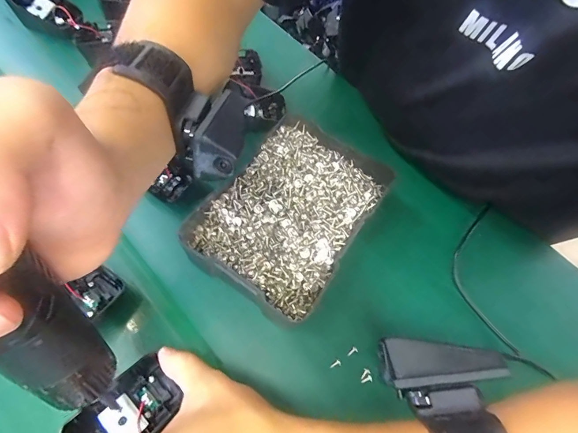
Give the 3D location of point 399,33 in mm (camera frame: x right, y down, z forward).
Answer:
(85, -141, 258)

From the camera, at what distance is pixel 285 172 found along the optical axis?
28.4cm

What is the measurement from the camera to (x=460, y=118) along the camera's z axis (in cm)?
25.3

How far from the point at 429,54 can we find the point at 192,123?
17.6 cm

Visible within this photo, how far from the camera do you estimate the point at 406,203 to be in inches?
13.07

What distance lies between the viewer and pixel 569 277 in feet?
1.044

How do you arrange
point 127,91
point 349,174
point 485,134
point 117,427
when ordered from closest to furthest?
1. point 127,91
2. point 117,427
3. point 485,134
4. point 349,174

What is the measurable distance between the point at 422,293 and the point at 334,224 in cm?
11.2

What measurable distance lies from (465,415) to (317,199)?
172mm

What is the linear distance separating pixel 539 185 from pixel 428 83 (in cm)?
11.0

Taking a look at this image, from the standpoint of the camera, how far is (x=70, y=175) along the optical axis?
4.36 inches

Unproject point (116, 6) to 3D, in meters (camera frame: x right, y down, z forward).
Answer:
(-0.190, -0.231, 0.369)

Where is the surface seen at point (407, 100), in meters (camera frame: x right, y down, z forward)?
(0.101, -0.100, 0.286)

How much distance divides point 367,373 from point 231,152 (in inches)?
7.53

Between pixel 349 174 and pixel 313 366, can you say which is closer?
pixel 313 366

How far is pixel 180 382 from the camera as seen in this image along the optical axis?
0.210 metres

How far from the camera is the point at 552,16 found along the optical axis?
173 mm

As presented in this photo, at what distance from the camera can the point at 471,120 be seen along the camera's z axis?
0.247m

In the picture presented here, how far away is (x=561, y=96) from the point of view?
19.3 centimetres

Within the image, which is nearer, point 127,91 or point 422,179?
point 127,91

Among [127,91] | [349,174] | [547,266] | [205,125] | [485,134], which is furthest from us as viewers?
[547,266]

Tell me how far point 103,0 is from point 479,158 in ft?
1.351

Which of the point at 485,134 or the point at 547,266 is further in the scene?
the point at 547,266
